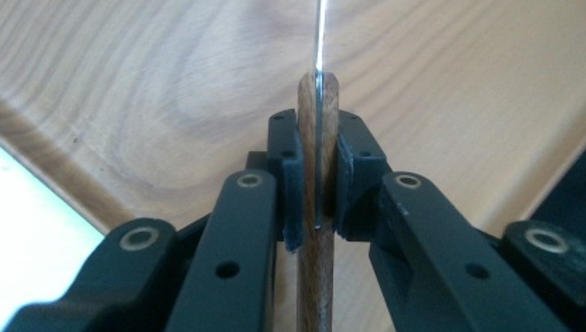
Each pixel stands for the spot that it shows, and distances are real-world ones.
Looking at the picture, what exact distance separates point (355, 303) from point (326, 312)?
0.155 ft

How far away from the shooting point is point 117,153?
0.374 feet

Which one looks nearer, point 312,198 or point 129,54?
point 312,198

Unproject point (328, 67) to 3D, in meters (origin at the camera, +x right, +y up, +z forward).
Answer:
(0.015, 0.043, 0.132)

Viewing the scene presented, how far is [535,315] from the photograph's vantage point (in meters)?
0.05

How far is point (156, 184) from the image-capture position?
0.385 feet

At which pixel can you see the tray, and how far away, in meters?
[167,86], 0.118 meters

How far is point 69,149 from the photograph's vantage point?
0.11 meters

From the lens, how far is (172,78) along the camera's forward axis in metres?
0.12

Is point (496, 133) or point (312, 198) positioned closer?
point (312, 198)

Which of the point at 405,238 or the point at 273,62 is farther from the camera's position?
the point at 273,62

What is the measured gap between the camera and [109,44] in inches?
4.43

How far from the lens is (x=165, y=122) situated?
0.12 metres

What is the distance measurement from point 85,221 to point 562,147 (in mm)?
225

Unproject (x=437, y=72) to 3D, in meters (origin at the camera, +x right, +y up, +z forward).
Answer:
(0.068, 0.044, 0.145)

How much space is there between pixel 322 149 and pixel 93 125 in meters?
0.09

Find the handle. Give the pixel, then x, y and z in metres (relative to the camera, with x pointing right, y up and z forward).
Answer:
[317, 208], at (0.007, -0.013, 0.093)

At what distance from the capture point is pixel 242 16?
12.4 cm

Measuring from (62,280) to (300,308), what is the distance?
9.0 centimetres
